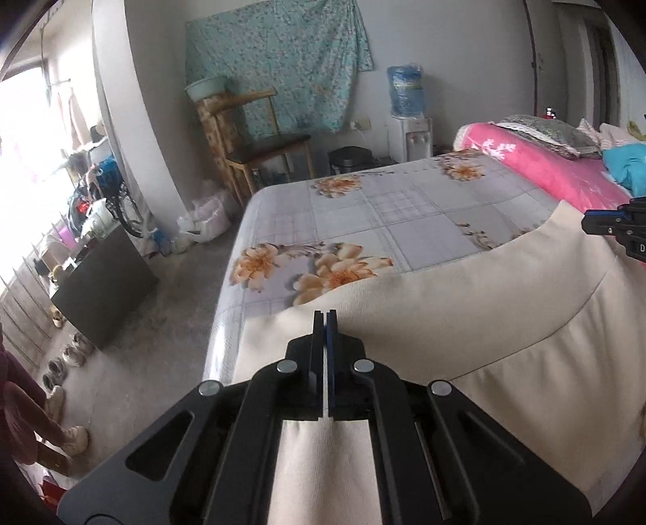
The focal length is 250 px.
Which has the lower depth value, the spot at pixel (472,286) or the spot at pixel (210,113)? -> the spot at pixel (472,286)
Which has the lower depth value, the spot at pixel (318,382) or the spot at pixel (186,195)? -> the spot at pixel (318,382)
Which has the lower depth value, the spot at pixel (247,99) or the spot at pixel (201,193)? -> the spot at pixel (247,99)
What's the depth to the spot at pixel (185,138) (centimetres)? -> ~132.0 cm
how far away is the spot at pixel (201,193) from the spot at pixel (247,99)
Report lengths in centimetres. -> ~69.3 cm
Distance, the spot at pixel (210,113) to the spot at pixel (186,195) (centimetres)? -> ~54.4 cm
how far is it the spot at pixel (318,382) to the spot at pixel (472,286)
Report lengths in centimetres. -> ~15.8 cm
